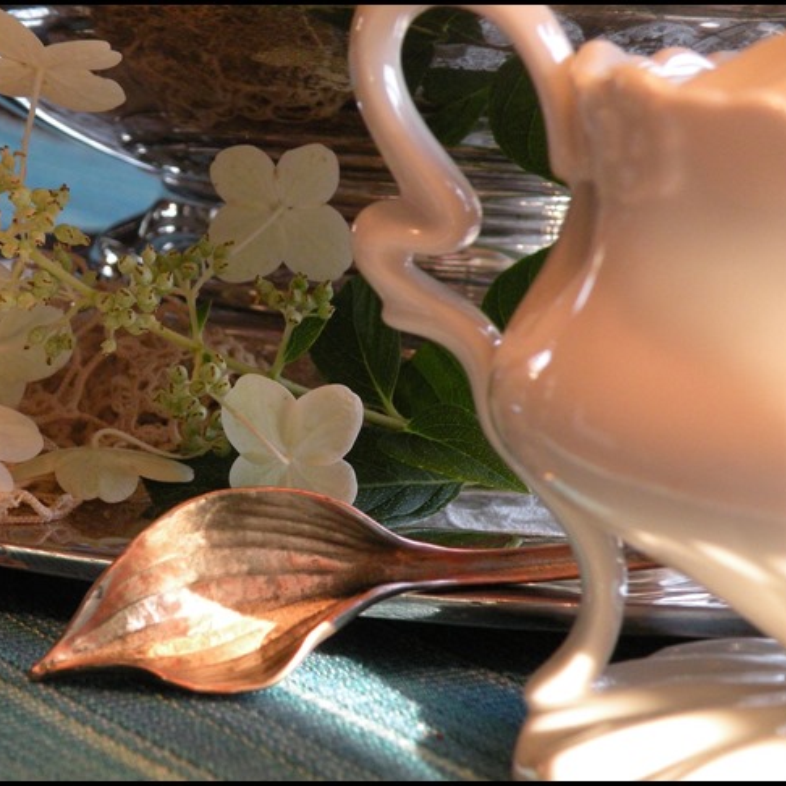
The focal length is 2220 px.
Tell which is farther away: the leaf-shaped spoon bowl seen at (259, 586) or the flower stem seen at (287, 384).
flower stem
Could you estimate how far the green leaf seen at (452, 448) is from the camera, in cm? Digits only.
47.5
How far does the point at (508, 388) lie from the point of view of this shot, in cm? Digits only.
38.0
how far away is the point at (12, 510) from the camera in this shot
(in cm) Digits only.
47.5
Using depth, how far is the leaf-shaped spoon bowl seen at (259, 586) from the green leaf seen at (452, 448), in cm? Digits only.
7.0
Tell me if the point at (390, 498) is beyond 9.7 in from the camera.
yes
